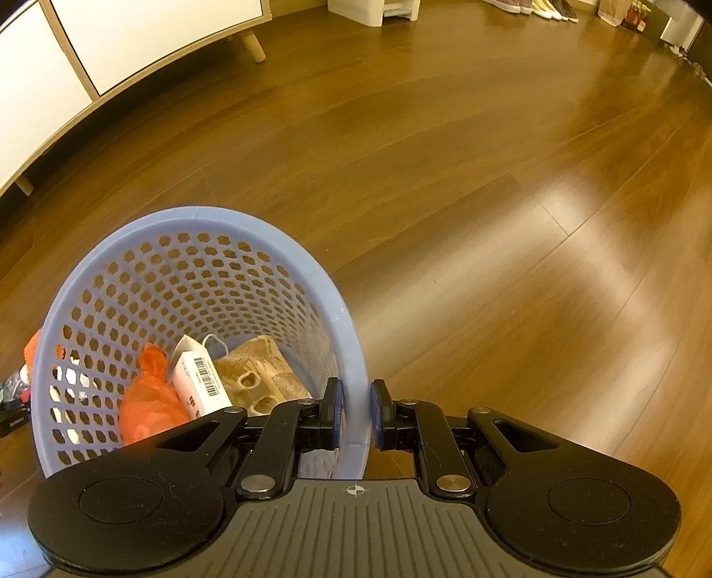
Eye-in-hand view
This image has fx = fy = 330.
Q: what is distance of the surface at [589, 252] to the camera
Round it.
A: I'd say 43 cm.
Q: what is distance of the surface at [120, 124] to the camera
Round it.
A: I'd say 51 cm.
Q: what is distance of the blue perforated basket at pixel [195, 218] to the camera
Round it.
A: I'd say 16 cm.
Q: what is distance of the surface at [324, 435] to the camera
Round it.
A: I'd say 9 cm.
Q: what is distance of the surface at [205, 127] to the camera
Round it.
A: I'd say 49 cm.
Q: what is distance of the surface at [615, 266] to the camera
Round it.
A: I'd say 42 cm.
